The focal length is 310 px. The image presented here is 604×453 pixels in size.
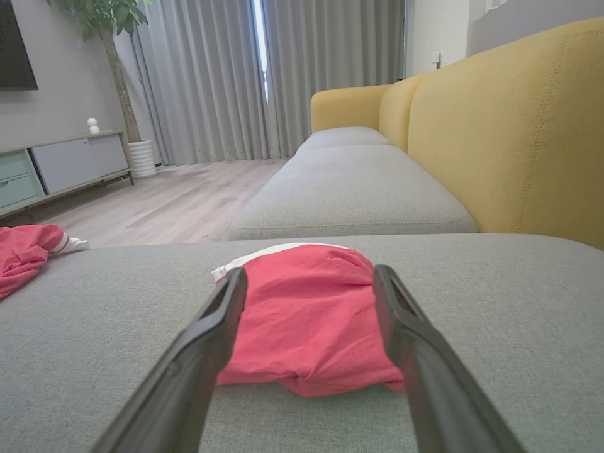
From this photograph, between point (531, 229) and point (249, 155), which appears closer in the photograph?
point (531, 229)

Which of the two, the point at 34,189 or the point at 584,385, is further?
the point at 34,189

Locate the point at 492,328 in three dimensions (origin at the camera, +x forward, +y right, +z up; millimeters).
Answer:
(261, 168, -89)

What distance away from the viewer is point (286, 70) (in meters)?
3.511

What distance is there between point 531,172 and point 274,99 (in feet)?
11.272

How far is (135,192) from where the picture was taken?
271.8cm

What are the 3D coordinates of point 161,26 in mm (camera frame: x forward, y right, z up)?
(3515, -1537, 2183)

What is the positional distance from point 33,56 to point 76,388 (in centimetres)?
325.2

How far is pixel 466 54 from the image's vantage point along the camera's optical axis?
161.4 centimetres

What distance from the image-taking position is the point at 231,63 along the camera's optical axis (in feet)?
11.672

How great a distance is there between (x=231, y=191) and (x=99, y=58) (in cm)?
210.7

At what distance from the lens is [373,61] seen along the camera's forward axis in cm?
337.6

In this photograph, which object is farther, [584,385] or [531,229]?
[531,229]

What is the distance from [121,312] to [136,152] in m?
3.288

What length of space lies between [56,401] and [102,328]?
0.082 meters

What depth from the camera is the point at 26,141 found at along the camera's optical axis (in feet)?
7.705

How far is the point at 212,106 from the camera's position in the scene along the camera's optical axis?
3.734 m

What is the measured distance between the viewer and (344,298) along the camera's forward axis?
249 mm

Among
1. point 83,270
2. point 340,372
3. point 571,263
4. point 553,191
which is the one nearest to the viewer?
point 340,372

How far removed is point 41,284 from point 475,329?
52.8cm

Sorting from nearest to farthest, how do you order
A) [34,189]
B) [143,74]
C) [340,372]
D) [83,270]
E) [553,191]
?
[340,372], [83,270], [553,191], [34,189], [143,74]

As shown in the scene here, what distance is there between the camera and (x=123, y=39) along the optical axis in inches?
136.80

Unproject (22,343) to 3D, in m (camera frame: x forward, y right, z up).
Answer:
(0.294, -0.279, -0.116)
